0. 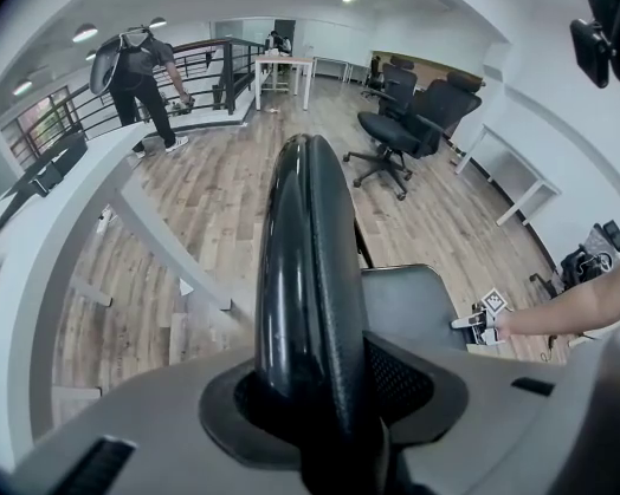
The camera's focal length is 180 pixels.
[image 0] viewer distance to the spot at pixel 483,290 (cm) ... 92
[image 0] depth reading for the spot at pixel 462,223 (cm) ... 128
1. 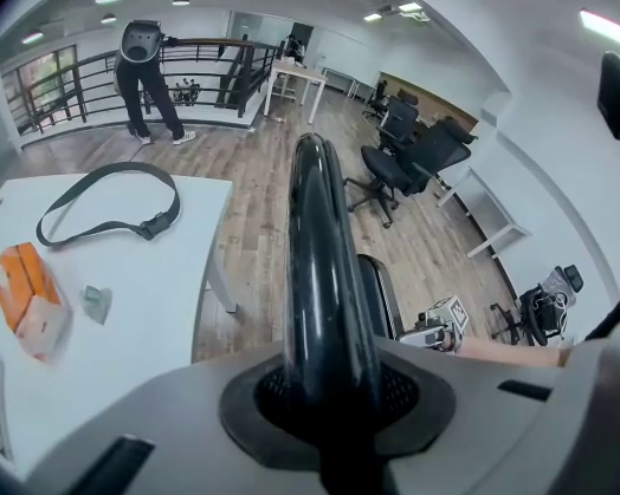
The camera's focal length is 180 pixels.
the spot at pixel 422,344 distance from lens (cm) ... 27
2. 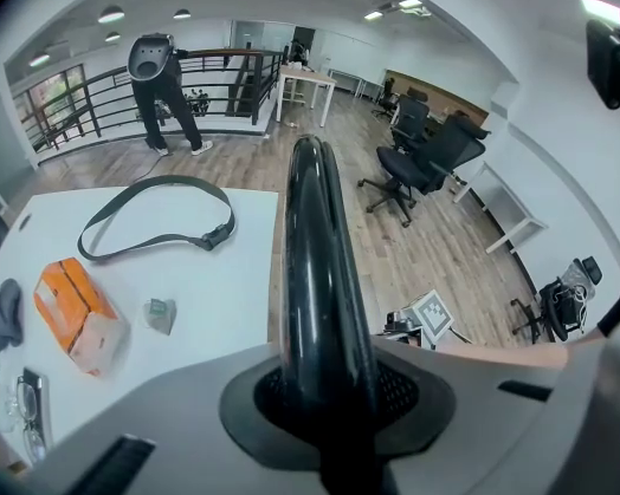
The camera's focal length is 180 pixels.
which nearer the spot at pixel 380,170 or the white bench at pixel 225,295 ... white bench at pixel 225,295
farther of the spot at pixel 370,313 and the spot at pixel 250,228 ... spot at pixel 370,313
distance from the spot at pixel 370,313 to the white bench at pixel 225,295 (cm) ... 100
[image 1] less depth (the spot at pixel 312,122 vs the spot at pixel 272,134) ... spot at pixel 272,134
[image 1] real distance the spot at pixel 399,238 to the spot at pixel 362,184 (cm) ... 64
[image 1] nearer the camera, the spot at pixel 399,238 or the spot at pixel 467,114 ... spot at pixel 399,238
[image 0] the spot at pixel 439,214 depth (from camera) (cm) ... 130
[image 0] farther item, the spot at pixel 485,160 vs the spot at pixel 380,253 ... spot at pixel 485,160
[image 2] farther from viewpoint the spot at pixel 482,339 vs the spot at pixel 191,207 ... spot at pixel 482,339
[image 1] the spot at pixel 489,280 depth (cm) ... 167
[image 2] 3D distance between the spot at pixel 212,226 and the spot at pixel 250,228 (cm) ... 7
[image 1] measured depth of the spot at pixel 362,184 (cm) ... 167
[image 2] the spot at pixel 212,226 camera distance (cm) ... 30
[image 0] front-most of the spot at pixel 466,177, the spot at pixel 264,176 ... spot at pixel 264,176
